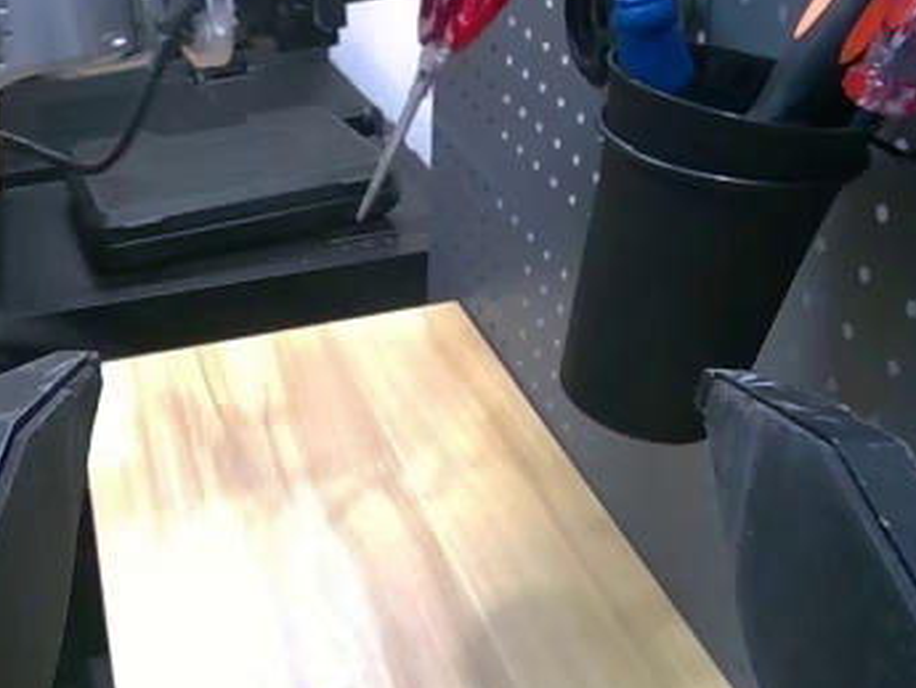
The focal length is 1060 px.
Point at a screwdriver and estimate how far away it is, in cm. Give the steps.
Location: (842, 19)
Endpoints: (812, 3), (872, 36)
Size in pixels = √((872 - 812)² + (36 - 3)²) = 68 px
True size ≈ 2.0 cm
Distance from the camera = focal length · true size / size in pixels = 1060 · 2.0 / 68 = 31.2 cm
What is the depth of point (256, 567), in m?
0.58
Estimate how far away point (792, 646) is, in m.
0.10
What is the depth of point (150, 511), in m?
0.62
